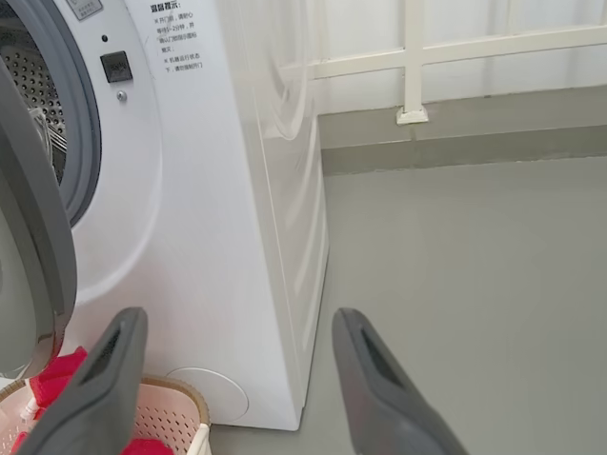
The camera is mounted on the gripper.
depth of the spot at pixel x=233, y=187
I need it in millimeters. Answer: 399
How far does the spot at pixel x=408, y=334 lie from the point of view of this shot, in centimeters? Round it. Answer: 73
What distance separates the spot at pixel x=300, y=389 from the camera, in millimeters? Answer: 587
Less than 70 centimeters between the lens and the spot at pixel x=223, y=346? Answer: Yes
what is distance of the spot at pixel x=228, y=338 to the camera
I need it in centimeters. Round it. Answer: 50
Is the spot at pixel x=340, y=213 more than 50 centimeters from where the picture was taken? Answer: Yes
